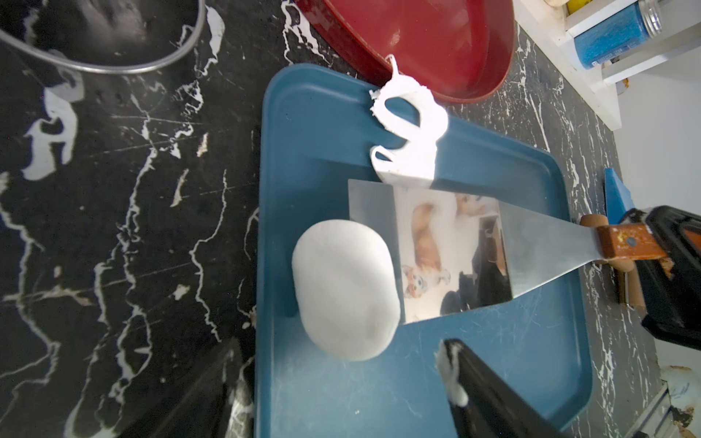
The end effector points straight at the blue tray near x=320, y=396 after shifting 1 cm to the left and 6 cm down.
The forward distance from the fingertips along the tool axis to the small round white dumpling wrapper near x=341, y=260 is 3 cm.
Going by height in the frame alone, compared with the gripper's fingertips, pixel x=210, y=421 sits lower.
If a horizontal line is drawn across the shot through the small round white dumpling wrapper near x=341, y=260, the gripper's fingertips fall below it.
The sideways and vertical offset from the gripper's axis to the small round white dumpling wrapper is 0 cm to the left and 2 cm up.
